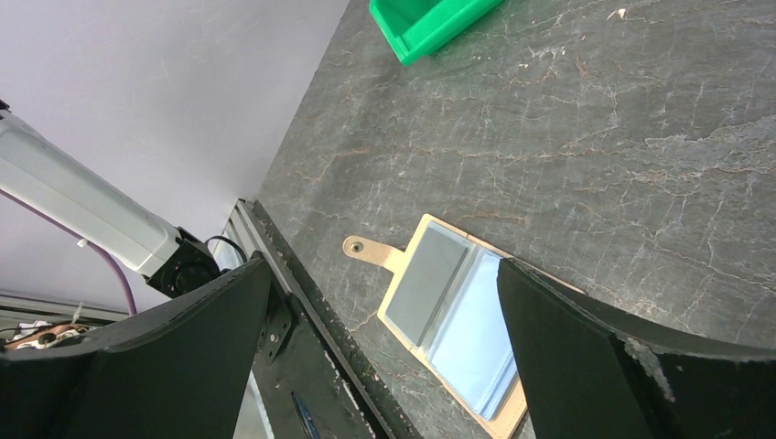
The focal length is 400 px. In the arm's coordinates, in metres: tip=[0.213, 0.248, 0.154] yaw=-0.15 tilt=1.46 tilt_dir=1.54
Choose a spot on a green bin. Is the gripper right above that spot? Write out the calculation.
Green bin: at (418, 23)
Spot straight below the gripper: (562, 331)
Error right in the image ≈ -0.051 m
Error up in the image ≈ 0.298 m
Image right, in the arm's axes = (cos(yaw), sin(yaw)) = (cos(-0.15), sin(-0.15)) = (0.989, -0.149)
Image up, in the arm's axes = (-sin(yaw), cos(yaw)) = (0.149, 0.989)
Move = error right × image right + error up × image up = -0.051 × (0.989, -0.149) + 0.298 × (0.149, 0.989) = (-0.006, 0.302) m
New position = tip + move = (0.213, 0.248) + (-0.006, 0.302) = (0.207, 0.550) m
Length of the move = √((-0.006)² + 0.302²) = 0.302 m
Lined up (within 0.02 m)? 0.302 ≥ 0.02, so no
